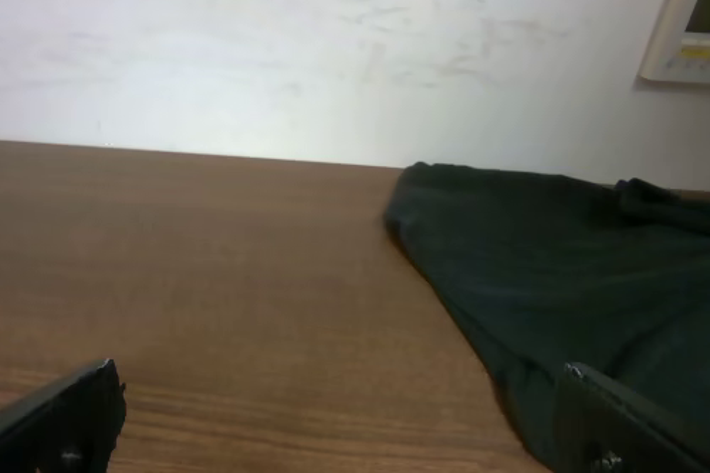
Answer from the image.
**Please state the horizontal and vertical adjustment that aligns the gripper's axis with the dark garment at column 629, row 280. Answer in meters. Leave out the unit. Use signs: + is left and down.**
(-0.248, 0.141)

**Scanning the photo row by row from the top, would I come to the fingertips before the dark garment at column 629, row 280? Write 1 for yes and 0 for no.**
0

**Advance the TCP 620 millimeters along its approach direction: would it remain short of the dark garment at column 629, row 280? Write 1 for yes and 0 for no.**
0

